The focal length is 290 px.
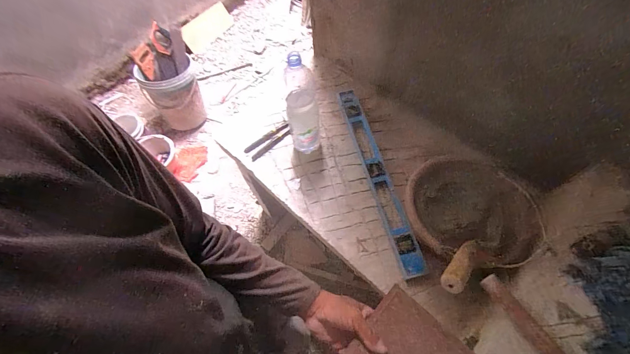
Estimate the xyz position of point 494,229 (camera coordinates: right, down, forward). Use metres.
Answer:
(0.365, 0.107, 0.590)

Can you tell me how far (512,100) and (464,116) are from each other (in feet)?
0.396

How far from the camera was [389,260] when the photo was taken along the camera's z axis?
0.729 metres

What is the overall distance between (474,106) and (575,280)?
0.488 metres

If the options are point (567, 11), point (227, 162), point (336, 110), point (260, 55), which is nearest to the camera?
point (567, 11)

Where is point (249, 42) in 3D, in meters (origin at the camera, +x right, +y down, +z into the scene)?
(-0.528, -1.077, 2.324)

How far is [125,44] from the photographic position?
6.678 ft

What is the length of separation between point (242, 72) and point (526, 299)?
218.0cm

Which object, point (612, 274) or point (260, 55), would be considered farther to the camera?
point (260, 55)

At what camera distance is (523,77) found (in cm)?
72.0

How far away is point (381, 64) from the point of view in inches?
35.77

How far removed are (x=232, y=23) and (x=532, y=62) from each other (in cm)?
227.1

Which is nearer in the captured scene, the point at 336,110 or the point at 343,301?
the point at 343,301

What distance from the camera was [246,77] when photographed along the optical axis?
2.199 m

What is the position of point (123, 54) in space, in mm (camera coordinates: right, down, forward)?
(-1381, -880, 2086)

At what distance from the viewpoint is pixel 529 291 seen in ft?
1.686

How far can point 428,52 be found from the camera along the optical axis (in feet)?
2.677

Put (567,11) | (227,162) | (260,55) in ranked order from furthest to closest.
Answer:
(260,55) → (227,162) → (567,11)

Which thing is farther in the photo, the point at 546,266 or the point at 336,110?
the point at 336,110

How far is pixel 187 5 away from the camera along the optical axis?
226.9cm

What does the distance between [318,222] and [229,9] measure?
92.73 inches

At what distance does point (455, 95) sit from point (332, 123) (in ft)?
1.215

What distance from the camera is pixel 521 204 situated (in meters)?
0.609
